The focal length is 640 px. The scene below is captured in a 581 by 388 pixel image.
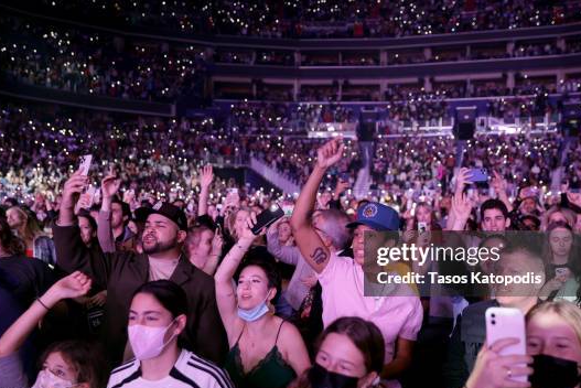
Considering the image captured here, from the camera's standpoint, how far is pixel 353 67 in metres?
43.1

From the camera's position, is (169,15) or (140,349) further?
(169,15)

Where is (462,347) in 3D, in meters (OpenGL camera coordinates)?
(0.96, -0.86, -3.56)

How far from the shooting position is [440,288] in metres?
4.42

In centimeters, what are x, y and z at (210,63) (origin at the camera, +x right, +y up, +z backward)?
(-516, 838, -4116)

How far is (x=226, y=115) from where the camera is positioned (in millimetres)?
38388

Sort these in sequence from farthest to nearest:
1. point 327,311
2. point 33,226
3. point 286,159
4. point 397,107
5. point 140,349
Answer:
point 397,107
point 286,159
point 33,226
point 327,311
point 140,349

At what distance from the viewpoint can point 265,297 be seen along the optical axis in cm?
344

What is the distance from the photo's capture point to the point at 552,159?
90.5 feet

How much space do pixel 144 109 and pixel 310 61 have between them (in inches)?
558

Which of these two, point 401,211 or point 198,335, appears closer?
point 198,335

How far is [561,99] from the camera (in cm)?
3498

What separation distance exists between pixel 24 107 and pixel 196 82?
11.2m

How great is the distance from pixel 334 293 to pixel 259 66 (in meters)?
39.6

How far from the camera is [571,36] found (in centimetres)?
3998

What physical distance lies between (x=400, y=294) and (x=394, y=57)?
41.5 m

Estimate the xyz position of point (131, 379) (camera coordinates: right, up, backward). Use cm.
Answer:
(-71, -83, -288)

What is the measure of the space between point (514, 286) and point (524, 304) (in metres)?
0.12

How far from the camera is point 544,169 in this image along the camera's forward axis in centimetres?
2623

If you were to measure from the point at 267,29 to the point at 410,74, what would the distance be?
10253 mm

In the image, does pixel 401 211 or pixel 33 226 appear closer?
pixel 33 226

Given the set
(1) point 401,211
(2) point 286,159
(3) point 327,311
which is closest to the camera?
(3) point 327,311

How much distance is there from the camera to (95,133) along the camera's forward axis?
2823 cm
